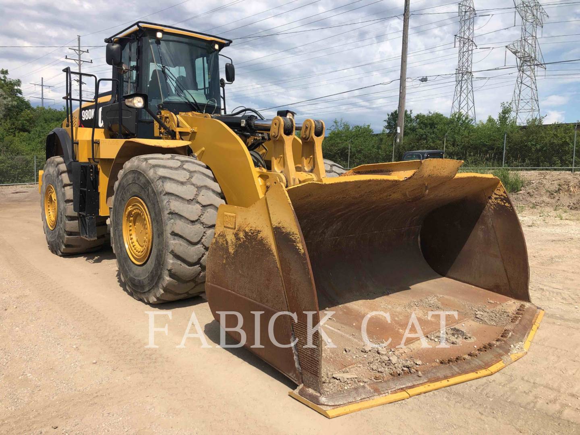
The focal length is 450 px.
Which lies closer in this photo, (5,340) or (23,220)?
(5,340)

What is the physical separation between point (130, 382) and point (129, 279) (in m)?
1.63

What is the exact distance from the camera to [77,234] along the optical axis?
6.15 metres

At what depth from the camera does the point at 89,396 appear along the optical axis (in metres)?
2.66

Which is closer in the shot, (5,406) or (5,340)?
(5,406)

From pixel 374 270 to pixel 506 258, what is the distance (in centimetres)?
124

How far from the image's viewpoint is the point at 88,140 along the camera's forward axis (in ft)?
18.8

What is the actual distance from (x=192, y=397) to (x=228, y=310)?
0.64 metres

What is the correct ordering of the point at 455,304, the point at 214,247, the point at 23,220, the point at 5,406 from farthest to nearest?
the point at 23,220 → the point at 455,304 → the point at 214,247 → the point at 5,406

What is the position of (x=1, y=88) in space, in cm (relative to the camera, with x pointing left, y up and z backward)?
(2402, 1078, -3706)

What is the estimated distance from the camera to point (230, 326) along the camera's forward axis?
314 cm

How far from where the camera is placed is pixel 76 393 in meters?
2.70

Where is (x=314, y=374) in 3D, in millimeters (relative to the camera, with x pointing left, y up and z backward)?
(-143, -904, -2566)

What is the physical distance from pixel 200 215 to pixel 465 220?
8.80 feet

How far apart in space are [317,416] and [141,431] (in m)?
0.94

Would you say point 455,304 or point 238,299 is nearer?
point 238,299

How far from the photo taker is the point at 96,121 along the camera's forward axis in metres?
6.00

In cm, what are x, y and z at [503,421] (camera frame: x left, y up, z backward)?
(-118, -113, -246)

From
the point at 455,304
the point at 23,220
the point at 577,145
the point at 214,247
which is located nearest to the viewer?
the point at 214,247

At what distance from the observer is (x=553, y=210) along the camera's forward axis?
12555 millimetres

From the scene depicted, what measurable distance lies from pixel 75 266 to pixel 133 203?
221 centimetres

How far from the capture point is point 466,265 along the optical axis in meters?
4.61

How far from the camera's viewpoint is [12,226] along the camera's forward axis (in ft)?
30.7
